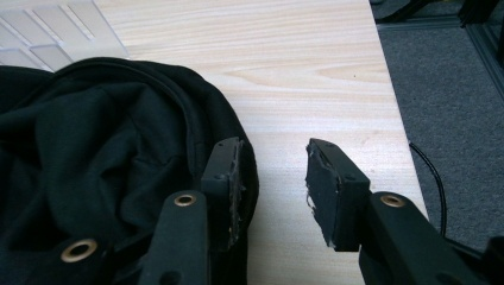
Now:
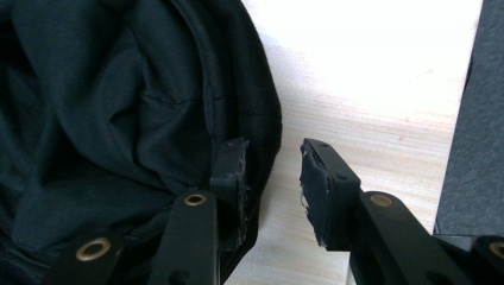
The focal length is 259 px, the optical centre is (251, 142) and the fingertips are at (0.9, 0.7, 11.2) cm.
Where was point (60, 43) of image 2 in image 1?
[71, 125]
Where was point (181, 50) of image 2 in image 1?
[169, 121]
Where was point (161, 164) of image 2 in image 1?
[142, 218]
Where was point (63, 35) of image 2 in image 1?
[76, 120]
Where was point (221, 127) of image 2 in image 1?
[202, 164]
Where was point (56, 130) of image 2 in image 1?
[41, 207]
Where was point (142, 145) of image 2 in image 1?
[126, 199]
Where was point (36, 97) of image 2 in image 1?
[31, 183]
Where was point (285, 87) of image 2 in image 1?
[263, 161]
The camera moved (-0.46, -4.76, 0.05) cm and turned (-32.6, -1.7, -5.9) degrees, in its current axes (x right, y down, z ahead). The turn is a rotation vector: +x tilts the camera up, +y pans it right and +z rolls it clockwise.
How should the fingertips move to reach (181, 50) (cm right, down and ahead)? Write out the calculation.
Match in image 1: (169, 121)
Lens distortion: small
With the camera's turn undone = (169, 121) rotated by (32.6, 1.7, 5.9) degrees = (170, -65)
Disparity in y = -65 − 50 = -115 px
Pixels from centre = -65 − 142 = -207 px
Depth = (focal length × move down − pixels from centre × move ahead) ÷ disparity = (259 × (-4.76) − (-207) × 0.05) ÷ (-115) = (-1232.84 − (-10.35)) ÷ (-115) = -1222.49 ÷ (-115) = 10.6 cm
Right of the camera = (x − centre x) × depth ÷ focal length = (181 − 251) × 10.6 ÷ 259 = -2.9 cm
Down from the camera = (y − centre y) × depth ÷ focal length = (50 − 142) × 10.6 ÷ 259 = -3.8 cm
Offset = (right, down, depth) − fingertips = (-2.9, -3.8, 10.6) − (0.9, 0.7, 11.2) = (-3.8, -4.5, -0.6) cm
Between the fingers? no
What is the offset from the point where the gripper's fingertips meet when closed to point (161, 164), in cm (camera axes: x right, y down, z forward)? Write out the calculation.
Match in image 1: (142, 218)
Lens distortion: small
With the camera's turn undone = (142, 218) rotated by (32.6, 1.7, 5.9) degrees = (150, 55)
Disparity in y = 55 − 164 = -109 px
Pixels from centre = 55 − 142 = -87 px
Depth = (focal length × move down − pixels from centre × move ahead) ÷ disparity = (259 × (-4.76) − (-87) × 0.05) ÷ (-109) = (-1232.84 − (-4.35)) ÷ (-109) = -1228.49 ÷ (-109) = 11.3 cm
Right of the camera = (x − centre x) × depth ÷ focal length = (161 − 251) × 11.3 ÷ 259 = -3.9 cm
Down from the camera = (y − centre y) × depth ÷ focal length = (164 − 142) × 11.3 ÷ 259 = 1.0 cm
Offset = (right, down, depth) − fingertips = (-3.9, 1.0, 11.3) − (0.9, 0.7, 11.2) = (-4.8, 0.3, 0.1) cm
Between the fingers? maybe
